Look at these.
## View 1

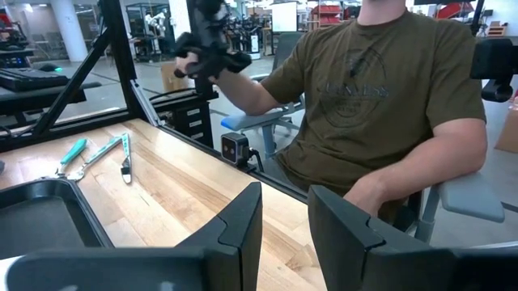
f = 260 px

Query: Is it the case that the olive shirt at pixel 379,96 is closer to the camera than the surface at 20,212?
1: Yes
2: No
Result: 2: No
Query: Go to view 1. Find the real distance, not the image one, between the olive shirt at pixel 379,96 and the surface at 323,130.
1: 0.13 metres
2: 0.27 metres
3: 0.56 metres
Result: 1: 0.13 metres
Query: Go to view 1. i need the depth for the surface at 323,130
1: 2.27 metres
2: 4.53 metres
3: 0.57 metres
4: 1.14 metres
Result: 3: 0.57 metres
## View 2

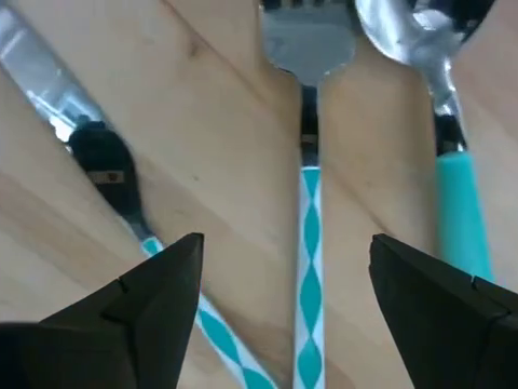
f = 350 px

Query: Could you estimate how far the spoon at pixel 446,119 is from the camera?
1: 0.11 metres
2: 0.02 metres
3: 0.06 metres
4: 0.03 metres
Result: 1: 0.11 metres
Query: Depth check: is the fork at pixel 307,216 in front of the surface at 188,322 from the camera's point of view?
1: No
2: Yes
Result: 1: No
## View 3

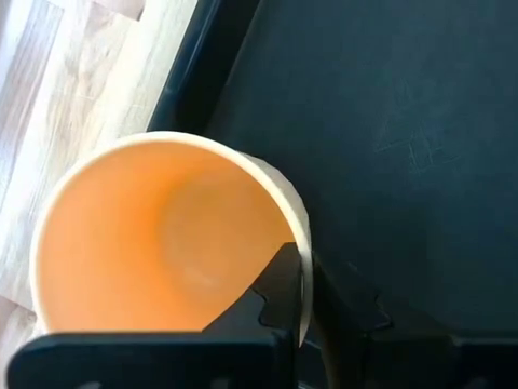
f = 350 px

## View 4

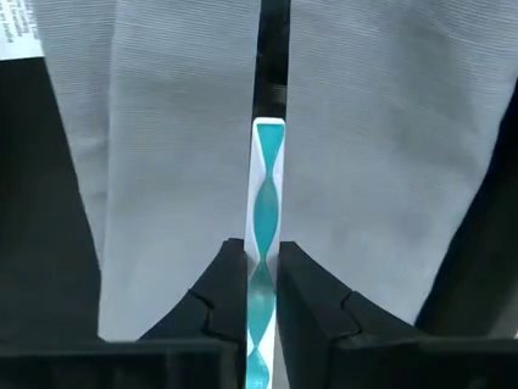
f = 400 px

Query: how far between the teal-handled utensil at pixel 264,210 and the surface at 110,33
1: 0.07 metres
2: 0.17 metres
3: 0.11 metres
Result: 1: 0.07 metres
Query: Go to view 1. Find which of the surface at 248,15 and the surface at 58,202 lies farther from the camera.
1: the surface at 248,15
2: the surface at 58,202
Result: 1: the surface at 248,15
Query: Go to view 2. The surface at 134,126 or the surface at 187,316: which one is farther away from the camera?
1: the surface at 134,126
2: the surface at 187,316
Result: 1: the surface at 134,126
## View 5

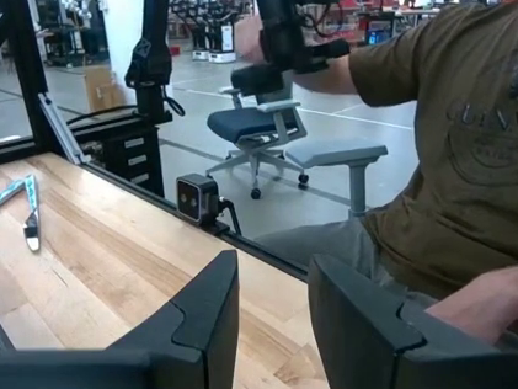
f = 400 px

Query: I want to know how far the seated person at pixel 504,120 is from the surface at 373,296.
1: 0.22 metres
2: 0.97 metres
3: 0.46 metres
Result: 3: 0.46 metres
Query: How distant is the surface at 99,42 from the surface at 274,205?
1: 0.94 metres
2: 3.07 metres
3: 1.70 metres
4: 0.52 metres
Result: 2: 3.07 metres
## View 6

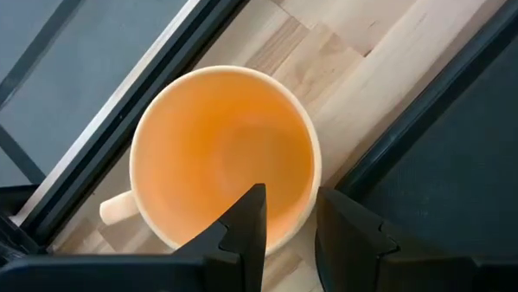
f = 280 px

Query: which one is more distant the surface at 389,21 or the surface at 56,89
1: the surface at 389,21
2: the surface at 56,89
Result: 2: the surface at 56,89
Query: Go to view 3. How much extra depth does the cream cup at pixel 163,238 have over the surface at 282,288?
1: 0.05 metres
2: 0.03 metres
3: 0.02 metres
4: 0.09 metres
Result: 4: 0.09 metres
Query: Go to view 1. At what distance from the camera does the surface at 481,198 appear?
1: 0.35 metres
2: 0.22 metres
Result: 1: 0.35 metres
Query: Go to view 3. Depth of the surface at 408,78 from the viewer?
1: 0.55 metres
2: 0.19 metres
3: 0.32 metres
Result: 2: 0.19 metres
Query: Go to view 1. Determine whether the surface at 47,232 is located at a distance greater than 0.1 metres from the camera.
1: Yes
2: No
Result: 1: Yes
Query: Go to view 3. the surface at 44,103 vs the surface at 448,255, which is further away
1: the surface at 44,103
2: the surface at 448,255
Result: 1: the surface at 44,103
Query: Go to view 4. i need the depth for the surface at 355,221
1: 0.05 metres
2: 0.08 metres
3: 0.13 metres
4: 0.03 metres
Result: 3: 0.13 metres
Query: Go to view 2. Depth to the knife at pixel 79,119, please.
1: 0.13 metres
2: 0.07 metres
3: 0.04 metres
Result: 1: 0.13 metres
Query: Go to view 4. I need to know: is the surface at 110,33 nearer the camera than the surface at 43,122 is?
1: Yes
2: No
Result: 1: Yes
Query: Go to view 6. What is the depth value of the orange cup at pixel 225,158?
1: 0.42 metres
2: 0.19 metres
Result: 2: 0.19 metres
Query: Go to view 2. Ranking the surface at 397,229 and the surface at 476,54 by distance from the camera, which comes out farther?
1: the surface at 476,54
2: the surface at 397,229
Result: 2: the surface at 397,229
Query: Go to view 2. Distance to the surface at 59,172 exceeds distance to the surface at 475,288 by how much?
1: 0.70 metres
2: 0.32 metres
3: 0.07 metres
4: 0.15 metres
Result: 3: 0.07 metres
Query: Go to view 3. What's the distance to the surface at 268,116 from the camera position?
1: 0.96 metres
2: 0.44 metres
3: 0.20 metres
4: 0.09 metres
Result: 3: 0.20 metres
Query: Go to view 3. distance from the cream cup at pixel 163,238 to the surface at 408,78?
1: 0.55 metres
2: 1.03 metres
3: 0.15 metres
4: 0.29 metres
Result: 3: 0.15 metres
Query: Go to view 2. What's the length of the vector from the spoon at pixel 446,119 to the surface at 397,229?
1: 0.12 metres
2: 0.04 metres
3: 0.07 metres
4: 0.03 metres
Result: 2: 0.04 metres
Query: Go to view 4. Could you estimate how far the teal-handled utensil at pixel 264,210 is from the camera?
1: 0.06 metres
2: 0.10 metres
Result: 2: 0.10 metres
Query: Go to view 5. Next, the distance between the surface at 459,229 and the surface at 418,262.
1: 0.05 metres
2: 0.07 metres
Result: 2: 0.07 metres
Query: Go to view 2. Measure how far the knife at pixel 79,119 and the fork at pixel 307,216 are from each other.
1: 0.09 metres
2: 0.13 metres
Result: 1: 0.09 metres
